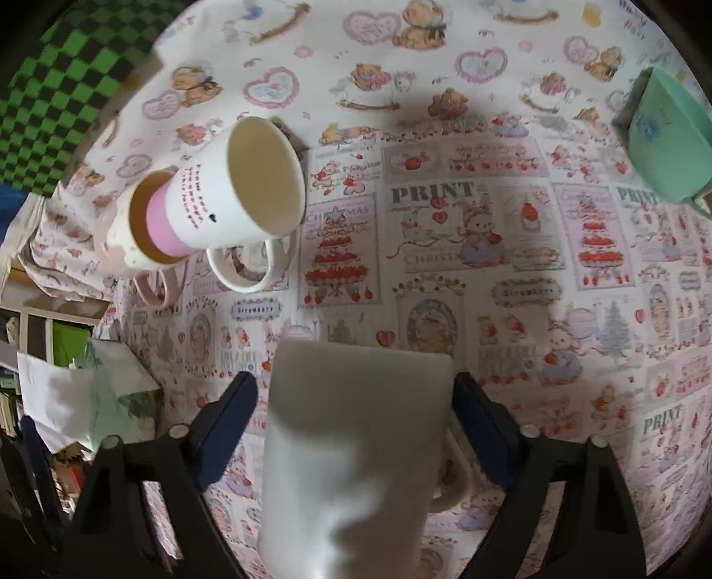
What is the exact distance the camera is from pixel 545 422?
0.12 metres

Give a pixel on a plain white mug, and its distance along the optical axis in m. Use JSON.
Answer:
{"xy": [351, 450], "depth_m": 0.087}

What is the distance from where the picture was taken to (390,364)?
94mm

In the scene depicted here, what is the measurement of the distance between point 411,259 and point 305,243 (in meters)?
0.07

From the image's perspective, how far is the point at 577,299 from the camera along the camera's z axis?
12.0 centimetres

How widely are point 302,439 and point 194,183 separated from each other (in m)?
0.14

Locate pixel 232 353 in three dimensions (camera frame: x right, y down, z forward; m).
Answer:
(-0.088, 0.038, 0.182)

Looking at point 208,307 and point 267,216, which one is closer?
point 267,216

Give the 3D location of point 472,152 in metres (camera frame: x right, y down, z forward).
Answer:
(0.080, -0.099, 0.152)

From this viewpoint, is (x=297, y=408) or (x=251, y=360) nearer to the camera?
(x=297, y=408)

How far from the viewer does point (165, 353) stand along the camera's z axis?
0.677 feet

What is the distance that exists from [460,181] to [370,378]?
13.3cm

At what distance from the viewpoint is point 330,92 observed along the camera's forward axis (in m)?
0.14

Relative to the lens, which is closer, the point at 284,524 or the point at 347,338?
the point at 284,524

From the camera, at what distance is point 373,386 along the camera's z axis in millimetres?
92

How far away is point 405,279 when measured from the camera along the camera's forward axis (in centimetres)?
15.3

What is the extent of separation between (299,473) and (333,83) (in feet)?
0.67

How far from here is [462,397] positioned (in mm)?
96

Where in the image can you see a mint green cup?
(663, 142)
